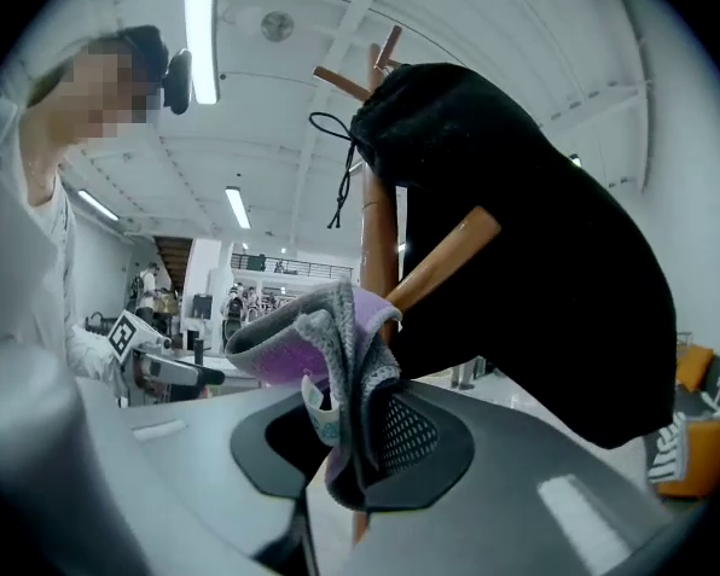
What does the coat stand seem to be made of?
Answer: The coat stand seems to be made of wood.
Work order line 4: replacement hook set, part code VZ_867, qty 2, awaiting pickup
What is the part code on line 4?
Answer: The part code on line 4 is VZ_867.
So is the pole seen at column 379, row 244 further from the camera than 0.1 m, would you say? Reply YES or NO.
Answer: YES
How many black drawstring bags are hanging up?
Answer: There is one black drawstring bag hanging up.
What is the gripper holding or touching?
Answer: The gripper is holding a grey and purple piece of fabric with a white tag.
